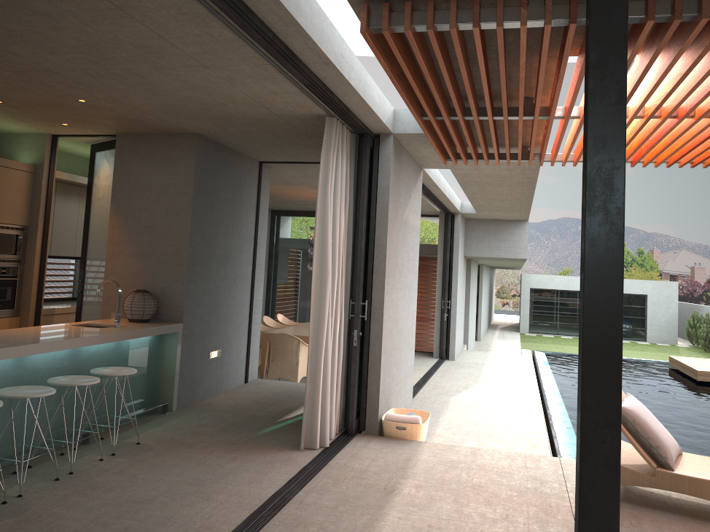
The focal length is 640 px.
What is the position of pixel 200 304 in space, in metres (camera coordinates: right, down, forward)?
(-1.72, 0.43, 7.26)

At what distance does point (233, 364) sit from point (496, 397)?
172 inches

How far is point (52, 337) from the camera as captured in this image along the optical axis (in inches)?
204

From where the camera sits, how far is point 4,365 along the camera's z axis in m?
4.75

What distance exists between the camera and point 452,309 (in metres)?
14.4

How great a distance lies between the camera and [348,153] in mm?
6281

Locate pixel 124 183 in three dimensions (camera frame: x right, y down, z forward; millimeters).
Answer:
(-2567, -920, 7112)

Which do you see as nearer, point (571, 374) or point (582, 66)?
point (582, 66)

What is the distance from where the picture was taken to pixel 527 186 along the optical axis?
31.8 ft

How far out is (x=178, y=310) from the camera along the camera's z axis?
6.92 metres

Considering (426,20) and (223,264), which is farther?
(223,264)

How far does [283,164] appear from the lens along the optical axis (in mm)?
8766

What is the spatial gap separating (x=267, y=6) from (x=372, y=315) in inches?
143

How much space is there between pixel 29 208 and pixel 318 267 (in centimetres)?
385

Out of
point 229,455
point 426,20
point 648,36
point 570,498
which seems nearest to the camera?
point 426,20

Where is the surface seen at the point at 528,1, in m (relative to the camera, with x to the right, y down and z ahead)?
(0.83, -1.27, 2.99)

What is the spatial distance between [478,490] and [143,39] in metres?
3.96

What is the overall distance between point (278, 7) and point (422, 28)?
0.80 m

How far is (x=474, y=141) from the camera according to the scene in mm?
6165

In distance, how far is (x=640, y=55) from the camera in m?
3.61

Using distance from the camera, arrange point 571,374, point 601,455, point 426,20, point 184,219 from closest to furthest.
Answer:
point 601,455 < point 426,20 < point 184,219 < point 571,374

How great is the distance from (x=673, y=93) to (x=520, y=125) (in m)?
1.11

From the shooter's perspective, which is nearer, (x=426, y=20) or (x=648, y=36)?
(x=426, y=20)
